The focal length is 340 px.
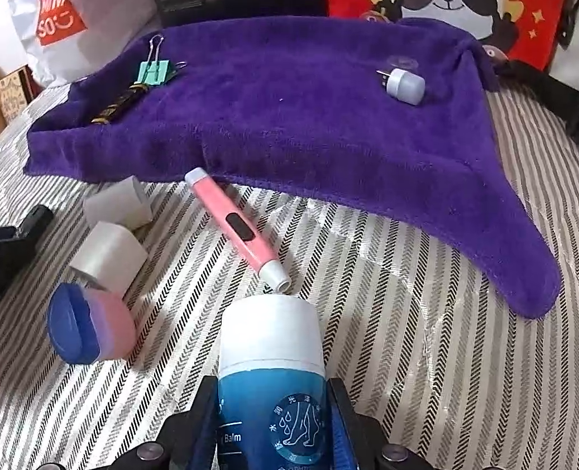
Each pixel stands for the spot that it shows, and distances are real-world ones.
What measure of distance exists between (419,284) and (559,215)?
118 millimetres

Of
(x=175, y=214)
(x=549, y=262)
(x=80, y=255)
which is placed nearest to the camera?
(x=549, y=262)

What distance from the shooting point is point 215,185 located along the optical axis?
0.174m

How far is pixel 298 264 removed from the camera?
0.157 m

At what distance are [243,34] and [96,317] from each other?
0.309 meters

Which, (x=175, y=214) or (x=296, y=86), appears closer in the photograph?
(x=175, y=214)

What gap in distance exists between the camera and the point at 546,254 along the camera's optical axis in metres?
0.120

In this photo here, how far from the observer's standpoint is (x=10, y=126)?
365mm

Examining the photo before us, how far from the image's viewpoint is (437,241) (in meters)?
0.156

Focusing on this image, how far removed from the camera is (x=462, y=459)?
96mm

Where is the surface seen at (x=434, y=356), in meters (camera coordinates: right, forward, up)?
(0.059, 0.123, -0.047)

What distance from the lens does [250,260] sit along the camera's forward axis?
14.8 centimetres

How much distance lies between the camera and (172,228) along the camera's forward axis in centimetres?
17.9

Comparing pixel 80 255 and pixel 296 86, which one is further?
pixel 296 86

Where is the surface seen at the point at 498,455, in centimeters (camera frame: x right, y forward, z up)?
(8.4, 9.4, -8.0)

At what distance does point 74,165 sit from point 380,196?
8.26 inches

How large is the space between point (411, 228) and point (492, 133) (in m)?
0.075

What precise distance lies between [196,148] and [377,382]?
0.144 meters

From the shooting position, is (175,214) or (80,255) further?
(175,214)

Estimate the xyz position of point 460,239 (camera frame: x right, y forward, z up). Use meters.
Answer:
(0.079, 0.147, 0.001)

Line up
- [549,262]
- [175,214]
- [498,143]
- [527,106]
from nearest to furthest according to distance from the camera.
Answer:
[549,262]
[175,214]
[498,143]
[527,106]

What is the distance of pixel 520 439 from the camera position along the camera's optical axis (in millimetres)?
96

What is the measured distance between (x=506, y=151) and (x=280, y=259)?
17.8cm
